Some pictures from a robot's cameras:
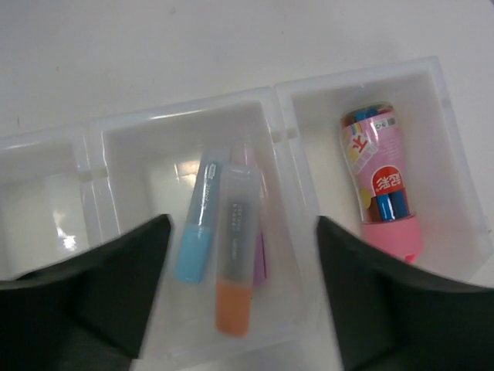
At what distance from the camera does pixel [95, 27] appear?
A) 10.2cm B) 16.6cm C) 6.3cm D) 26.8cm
D
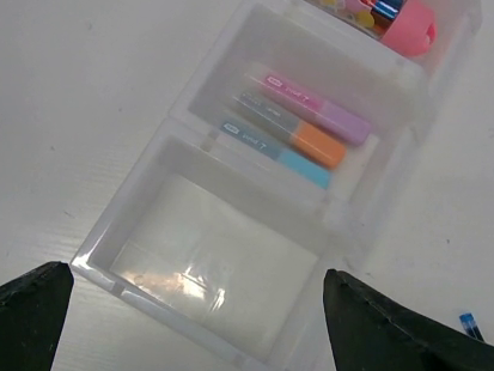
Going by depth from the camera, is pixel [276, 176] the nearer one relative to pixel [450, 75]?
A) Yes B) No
A
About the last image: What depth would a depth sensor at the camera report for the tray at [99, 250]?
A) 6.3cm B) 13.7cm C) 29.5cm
C
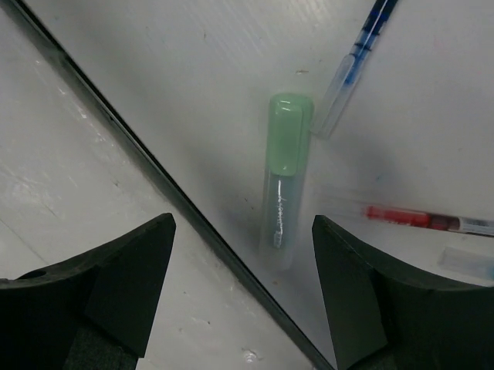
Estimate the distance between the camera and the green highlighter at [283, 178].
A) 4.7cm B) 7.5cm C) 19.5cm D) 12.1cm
C
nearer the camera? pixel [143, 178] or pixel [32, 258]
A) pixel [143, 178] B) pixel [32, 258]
A
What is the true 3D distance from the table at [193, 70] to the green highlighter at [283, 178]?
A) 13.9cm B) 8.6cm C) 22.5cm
B
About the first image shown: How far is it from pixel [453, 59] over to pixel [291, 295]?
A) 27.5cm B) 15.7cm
A
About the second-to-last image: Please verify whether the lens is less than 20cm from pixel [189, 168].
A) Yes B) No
B
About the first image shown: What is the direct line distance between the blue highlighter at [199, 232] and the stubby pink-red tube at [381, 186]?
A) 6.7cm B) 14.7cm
B
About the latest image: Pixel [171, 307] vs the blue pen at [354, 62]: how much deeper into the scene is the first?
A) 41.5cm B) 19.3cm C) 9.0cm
C
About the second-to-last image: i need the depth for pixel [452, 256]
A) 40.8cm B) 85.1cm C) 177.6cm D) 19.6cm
A
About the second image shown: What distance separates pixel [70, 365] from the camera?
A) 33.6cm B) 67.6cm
A
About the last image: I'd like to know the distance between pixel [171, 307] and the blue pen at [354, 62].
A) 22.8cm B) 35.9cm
A
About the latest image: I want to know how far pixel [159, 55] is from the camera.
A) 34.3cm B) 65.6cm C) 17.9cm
C
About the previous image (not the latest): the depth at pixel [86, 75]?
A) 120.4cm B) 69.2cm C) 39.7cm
C
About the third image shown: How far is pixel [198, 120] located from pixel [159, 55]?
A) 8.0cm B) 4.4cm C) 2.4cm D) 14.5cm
B
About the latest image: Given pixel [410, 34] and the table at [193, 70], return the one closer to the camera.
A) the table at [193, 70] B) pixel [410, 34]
B
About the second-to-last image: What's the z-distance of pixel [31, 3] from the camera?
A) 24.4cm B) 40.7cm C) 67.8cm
B
